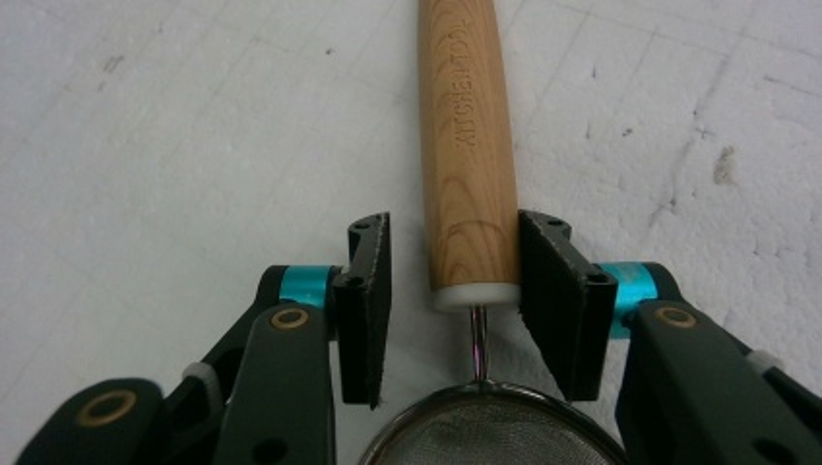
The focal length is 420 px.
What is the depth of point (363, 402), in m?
0.071
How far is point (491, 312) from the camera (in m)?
0.106
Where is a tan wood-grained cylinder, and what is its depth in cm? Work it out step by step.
Position in the image: (470, 181)
Edges: (422, 146), (510, 140)
Apparent span = √((510 - 422)² + (146 - 140)²) = 88 px
Physical span ≈ 1.9 cm
Depth = focal length · physical span / apparent span = 420 · 1.9 / 88 = 9.1 cm
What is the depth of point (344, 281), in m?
0.069
